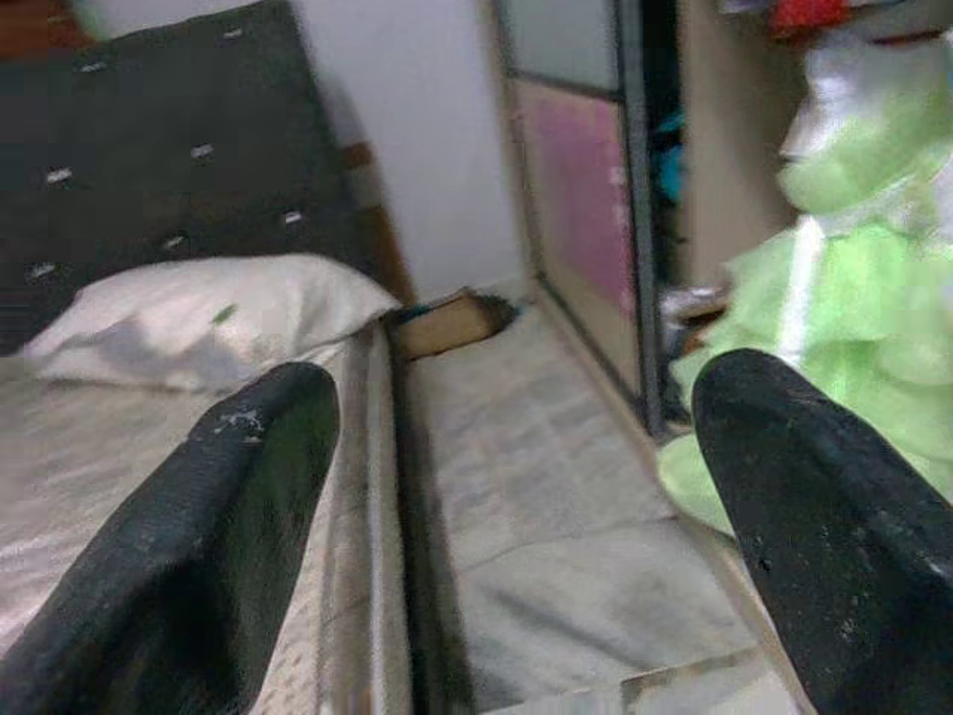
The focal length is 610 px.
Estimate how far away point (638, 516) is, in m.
1.057
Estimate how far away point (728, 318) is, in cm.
75.9
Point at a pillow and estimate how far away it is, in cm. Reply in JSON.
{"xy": [192, 321], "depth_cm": 94.3}
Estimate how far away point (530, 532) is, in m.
1.067
